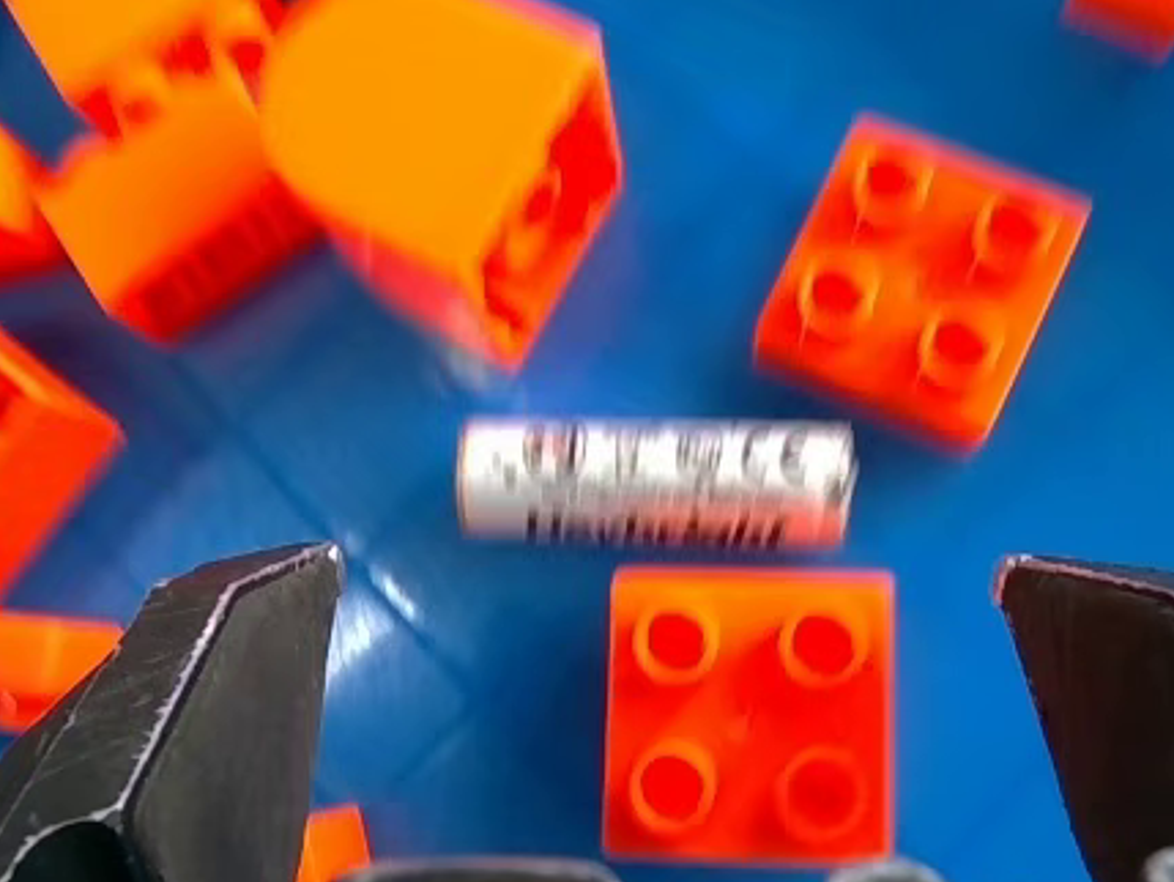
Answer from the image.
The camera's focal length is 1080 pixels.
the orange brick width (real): 3.1 cm.
